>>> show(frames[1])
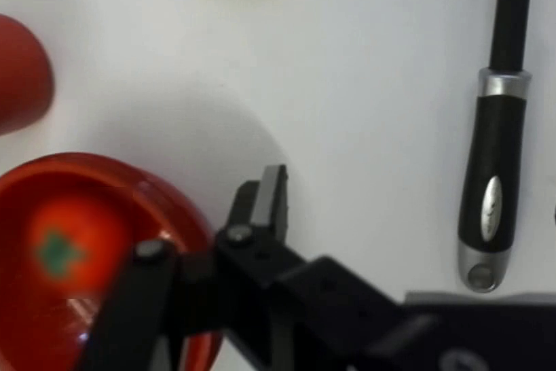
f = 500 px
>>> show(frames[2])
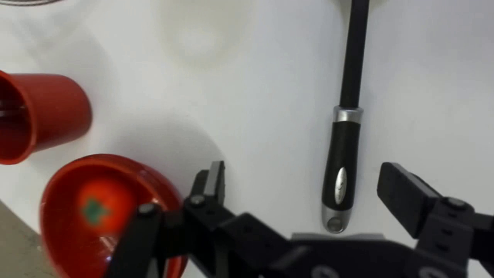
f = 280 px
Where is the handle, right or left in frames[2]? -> right
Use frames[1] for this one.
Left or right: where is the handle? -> right
